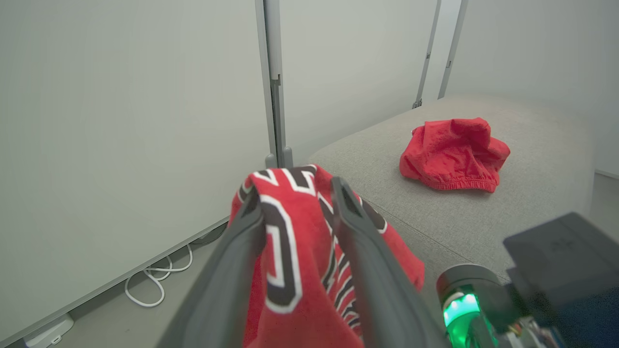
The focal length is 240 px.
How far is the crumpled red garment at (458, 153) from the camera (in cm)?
43.3
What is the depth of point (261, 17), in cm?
63.2
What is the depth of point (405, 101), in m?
1.390
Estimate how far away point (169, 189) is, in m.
0.623
